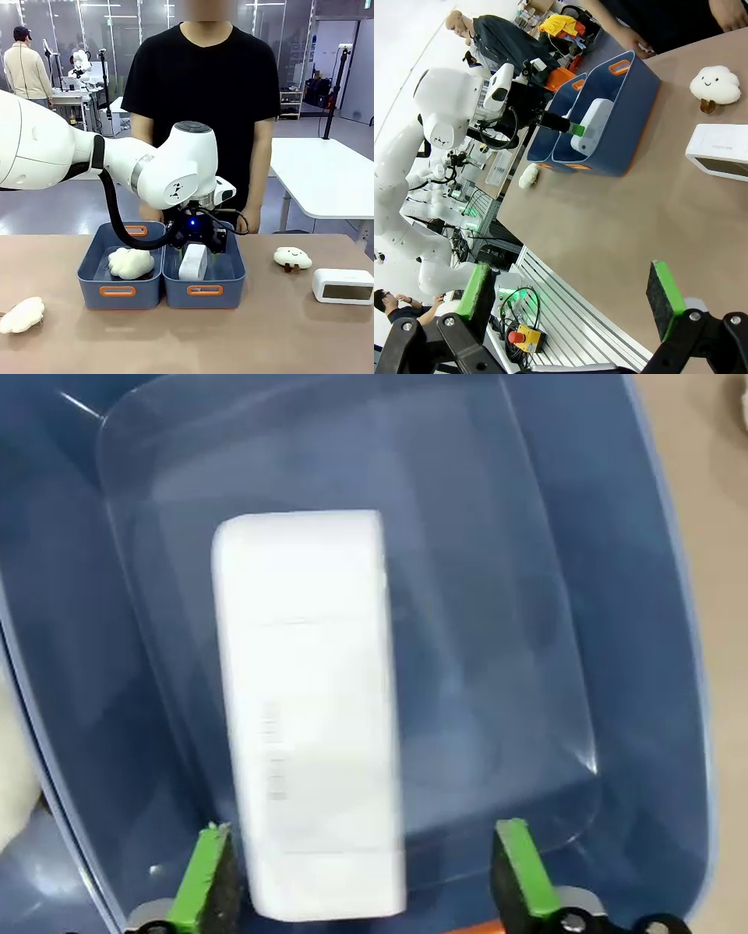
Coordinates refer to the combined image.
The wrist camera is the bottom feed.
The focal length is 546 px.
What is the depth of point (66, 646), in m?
0.17
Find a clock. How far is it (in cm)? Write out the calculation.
Pixel: (311, 716)
Edge pixels: (229, 722), (396, 709)
Apparent size = sqrt((396 - 229)**2 + (722 - 709)**2) = 168 px
Physical size ~ 5.2 cm
Distance = focal length * physical size / apparent size = 546 * 5.2 / 168 = 16.9 cm
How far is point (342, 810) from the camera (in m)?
0.17
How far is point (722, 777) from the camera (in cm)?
25.6
